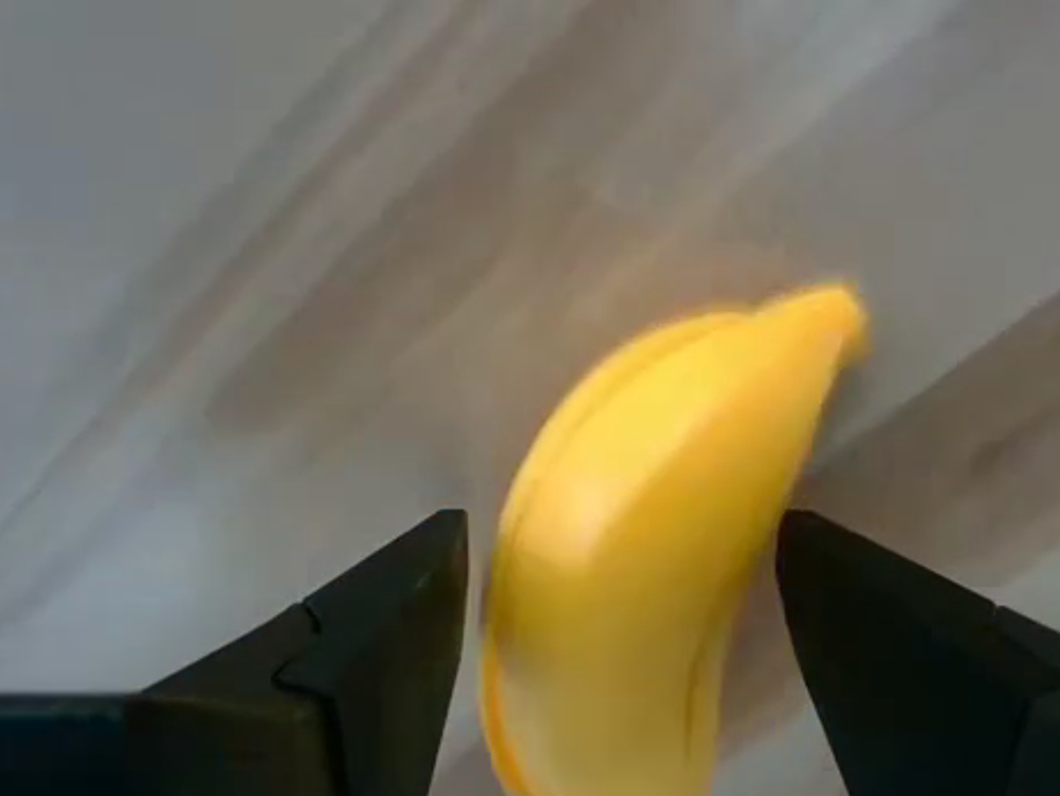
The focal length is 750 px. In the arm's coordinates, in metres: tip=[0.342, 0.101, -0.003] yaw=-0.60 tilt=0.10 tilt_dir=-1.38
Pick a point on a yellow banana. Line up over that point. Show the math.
Yellow banana: pixel (659, 551)
Going straight down, the gripper lands at: (639, 550)
Gap right in the image ≈ 0.000 m
Gap up in the image ≈ 0.007 m
Image right, in the arm's axes = (cos(yaw), sin(yaw)) = (cos(-0.60), sin(-0.60)) = (0.825, -0.565)
Image up, in the arm's axes = (-sin(yaw), cos(yaw)) = (0.565, 0.825)
Move = gap right * image right + gap up * image up = 0.000 * (0.825, -0.565) + 0.007 * (0.565, 0.825) = (0.004, 0.006) m
Goal = tip + move = (0.342, 0.101) + (0.004, 0.006) = (0.346, 0.107) m
Distance to move = sqrt(0.004^2 + 0.006^2) = 0.007 m
Lined up to begin with (within 0.02 m)? 0.007 < 0.02, so yes
